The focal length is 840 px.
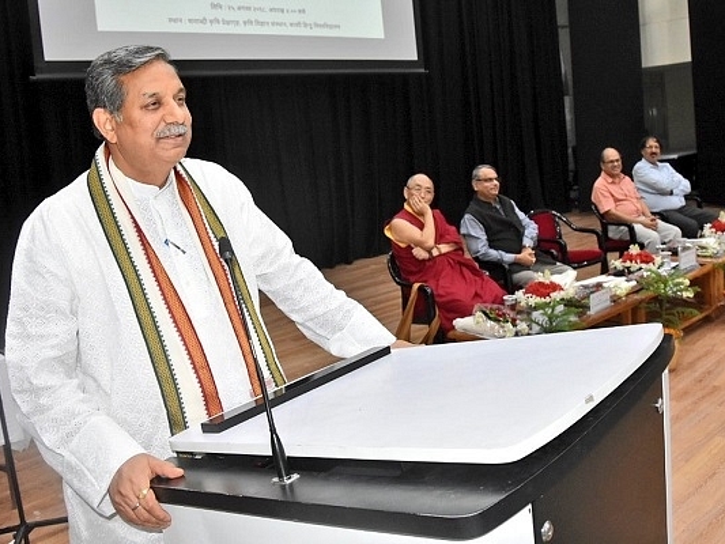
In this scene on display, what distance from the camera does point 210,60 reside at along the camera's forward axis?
5.65m

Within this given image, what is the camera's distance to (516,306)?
4.11 m

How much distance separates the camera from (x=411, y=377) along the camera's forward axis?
1068 mm

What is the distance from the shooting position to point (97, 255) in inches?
49.3

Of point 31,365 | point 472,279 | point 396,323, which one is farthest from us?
point 396,323

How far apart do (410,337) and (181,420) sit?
3.37m

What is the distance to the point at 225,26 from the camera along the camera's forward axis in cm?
569

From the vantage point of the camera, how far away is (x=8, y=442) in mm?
2678

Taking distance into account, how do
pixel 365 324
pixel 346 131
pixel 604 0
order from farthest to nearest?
pixel 604 0, pixel 346 131, pixel 365 324

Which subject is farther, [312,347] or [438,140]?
[438,140]

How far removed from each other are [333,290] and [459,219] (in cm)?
817

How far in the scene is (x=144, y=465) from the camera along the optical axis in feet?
3.23

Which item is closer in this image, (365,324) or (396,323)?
(365,324)

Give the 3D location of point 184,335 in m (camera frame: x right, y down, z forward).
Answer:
(-0.26, 0.09, 1.25)

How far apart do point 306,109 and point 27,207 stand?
301 centimetres

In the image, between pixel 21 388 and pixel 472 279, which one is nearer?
pixel 21 388

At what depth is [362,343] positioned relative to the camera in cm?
140

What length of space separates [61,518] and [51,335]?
1874 mm

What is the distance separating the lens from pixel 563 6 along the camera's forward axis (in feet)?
40.1

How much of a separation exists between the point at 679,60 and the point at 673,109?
71.9 inches

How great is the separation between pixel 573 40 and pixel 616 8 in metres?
0.64

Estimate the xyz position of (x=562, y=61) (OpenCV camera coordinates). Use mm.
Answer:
(2905, -3053, 12216)

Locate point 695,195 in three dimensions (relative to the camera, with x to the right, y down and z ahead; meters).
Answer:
(2.83, -0.65, 7.12)
